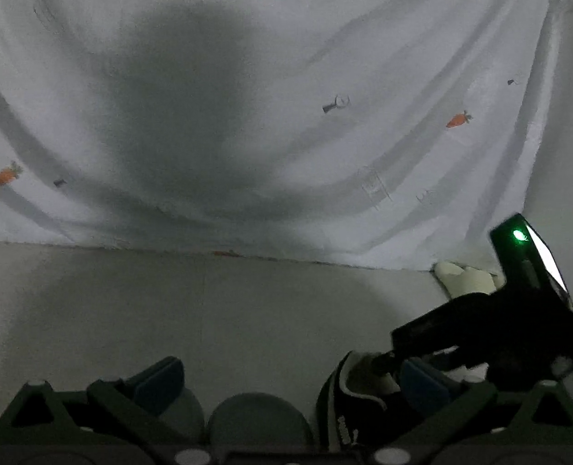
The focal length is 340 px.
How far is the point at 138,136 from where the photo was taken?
1.684ft

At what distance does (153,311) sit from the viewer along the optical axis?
45.2cm

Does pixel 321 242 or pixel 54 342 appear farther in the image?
pixel 321 242

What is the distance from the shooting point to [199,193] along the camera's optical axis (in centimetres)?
59.4

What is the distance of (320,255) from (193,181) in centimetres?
30.3

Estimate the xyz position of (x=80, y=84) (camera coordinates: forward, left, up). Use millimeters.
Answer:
(443, 333, 252)

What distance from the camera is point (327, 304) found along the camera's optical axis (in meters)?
0.57

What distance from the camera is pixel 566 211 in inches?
23.29

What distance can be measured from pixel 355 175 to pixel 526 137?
0.45 meters

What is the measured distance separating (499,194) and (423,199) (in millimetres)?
206

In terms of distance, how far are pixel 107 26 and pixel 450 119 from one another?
0.67 metres

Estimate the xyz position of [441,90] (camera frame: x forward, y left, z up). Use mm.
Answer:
(601, -311, 299)

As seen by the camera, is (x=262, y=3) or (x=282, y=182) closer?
(x=262, y=3)

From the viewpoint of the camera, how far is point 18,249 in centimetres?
49.4

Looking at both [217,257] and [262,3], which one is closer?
[262,3]

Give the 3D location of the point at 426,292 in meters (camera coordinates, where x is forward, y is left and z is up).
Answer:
(0.701, -0.313, -0.128)

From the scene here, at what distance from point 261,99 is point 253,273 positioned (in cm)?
31.0

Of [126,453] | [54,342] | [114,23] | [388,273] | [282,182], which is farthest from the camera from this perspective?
[388,273]

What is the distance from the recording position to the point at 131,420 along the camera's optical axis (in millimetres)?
65

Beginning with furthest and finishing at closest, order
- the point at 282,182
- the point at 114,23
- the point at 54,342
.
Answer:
1. the point at 282,182
2. the point at 114,23
3. the point at 54,342

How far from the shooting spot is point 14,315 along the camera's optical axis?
0.35 m

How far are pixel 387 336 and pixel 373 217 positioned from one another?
27.5 centimetres

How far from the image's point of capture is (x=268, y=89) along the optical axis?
0.54 m
